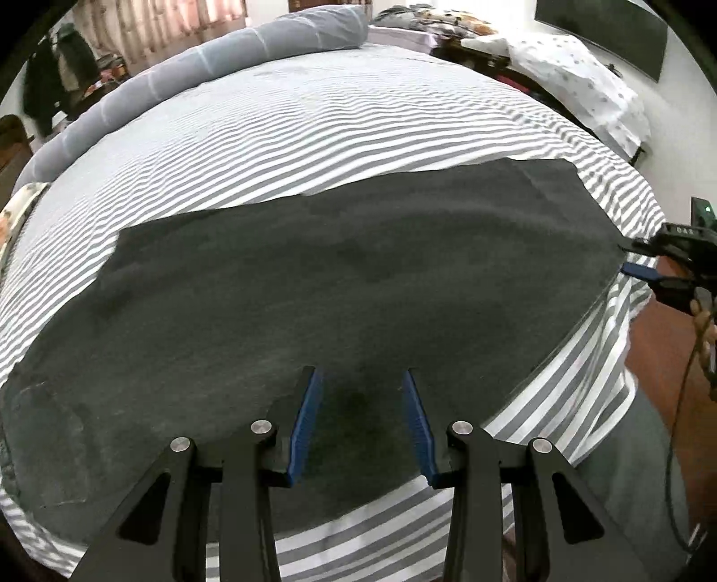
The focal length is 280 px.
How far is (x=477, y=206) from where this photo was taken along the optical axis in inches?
8.79

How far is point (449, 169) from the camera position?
0.823ft

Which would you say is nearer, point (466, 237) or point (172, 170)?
point (466, 237)

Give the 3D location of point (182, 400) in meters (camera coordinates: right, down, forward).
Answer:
(-0.113, 0.063, 0.141)

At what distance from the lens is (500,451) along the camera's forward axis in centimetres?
6.4

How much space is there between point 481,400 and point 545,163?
13.37 inches

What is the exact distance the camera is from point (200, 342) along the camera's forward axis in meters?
0.160

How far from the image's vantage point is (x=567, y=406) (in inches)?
5.29

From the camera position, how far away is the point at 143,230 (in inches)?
7.92

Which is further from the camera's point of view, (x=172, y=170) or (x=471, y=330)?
(x=172, y=170)

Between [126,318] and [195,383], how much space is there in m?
0.094

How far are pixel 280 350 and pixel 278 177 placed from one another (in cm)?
17.1

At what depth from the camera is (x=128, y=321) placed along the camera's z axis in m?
0.163

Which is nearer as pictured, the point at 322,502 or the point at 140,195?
the point at 322,502

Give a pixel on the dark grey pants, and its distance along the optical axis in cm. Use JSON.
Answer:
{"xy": [340, 286], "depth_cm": 18.2}

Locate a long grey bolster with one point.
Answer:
[215, 67]

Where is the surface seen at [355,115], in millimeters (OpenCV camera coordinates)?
(-5, -252, 312)

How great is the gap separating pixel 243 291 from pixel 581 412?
0.815 feet

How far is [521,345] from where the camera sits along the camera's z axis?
0.158 meters
